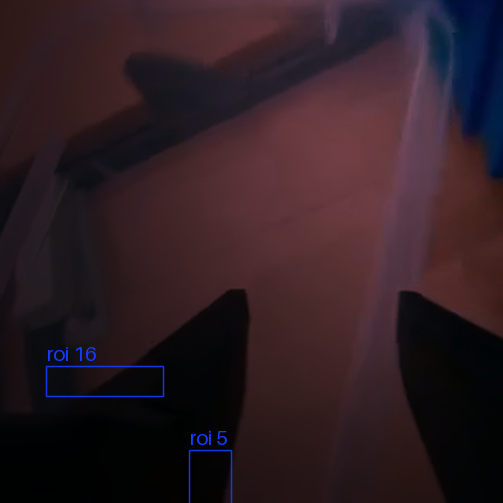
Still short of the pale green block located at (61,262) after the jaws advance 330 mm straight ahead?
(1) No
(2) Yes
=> 1
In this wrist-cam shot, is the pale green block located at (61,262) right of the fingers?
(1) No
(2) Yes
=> 1
